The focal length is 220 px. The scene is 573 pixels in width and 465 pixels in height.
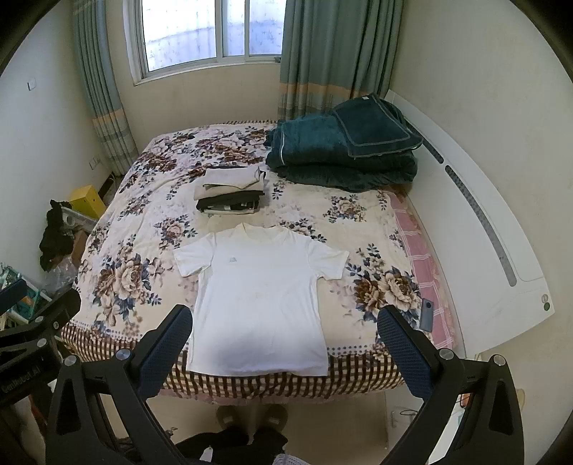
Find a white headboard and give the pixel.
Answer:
[483, 233]

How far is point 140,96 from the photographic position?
1.319 m

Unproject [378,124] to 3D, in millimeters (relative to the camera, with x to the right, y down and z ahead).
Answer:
(480, -593, 897)

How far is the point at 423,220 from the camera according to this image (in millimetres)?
986

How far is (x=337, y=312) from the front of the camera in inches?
28.81

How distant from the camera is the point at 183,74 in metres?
1.232

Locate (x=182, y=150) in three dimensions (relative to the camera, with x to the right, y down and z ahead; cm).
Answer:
(-64.4, -62.3, 126.1)

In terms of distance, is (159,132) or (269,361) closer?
(269,361)

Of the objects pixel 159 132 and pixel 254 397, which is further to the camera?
pixel 159 132

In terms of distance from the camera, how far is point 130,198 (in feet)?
3.373

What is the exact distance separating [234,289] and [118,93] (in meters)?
2.032

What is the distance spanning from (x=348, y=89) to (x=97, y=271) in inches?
76.78

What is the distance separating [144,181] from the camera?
3.603 feet

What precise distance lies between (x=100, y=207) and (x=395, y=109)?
2.360 metres

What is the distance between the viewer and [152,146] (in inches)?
52.49

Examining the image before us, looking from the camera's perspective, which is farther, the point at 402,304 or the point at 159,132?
the point at 159,132

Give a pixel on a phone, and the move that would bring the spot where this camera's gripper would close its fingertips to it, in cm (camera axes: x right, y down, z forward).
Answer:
[427,314], offset (59.4, 24.7, 59.1)

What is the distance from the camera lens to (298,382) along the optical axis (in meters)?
0.587

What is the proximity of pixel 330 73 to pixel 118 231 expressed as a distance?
5.549 ft
